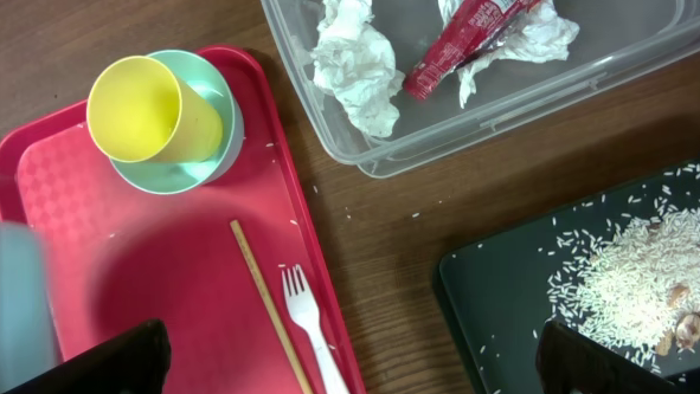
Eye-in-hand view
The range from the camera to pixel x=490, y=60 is 300 mm.
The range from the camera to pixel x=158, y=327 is 91 mm.
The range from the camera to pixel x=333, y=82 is 283 mm.
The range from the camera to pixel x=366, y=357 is 327 mm.
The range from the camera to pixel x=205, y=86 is 326 mm.
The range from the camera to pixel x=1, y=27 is 399 mm.
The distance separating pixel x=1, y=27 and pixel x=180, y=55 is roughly 247 mm.
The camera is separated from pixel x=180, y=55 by 312 mm.
